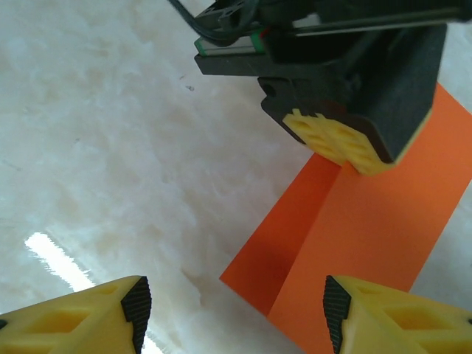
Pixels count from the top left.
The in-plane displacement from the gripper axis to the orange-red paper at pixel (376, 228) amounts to 7.8 centimetres to the right and 2.2 centimetres down.
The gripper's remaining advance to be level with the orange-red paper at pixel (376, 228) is 6.4 centimetres.
